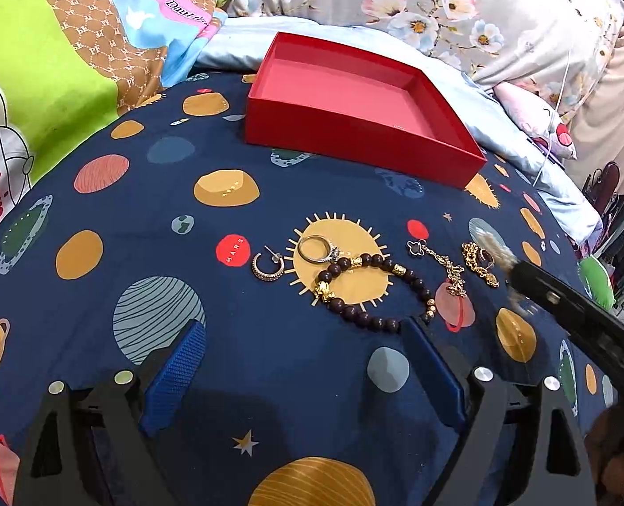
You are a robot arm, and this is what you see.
Measured from the camera, the closer of the spot at pixel [253, 90] and the spot at pixel [527, 203] is the spot at pixel [253, 90].
Measured from the camera, the closer of the spot at pixel [114, 54] and the spot at pixel [300, 229] is the spot at pixel [300, 229].
Measured from the camera, the closer of the spot at pixel [260, 154] and the spot at pixel [200, 318] is the spot at pixel [200, 318].
The spot at pixel [369, 408] is at a depth of 4.4 inches.
The estimated distance from the spot at pixel [300, 229] to the spot at pixel [253, 90] is 5.1 inches.
In the real scene, the spot at pixel [527, 203] and the spot at pixel [200, 318] are separated by 18.2 inches, point to point.
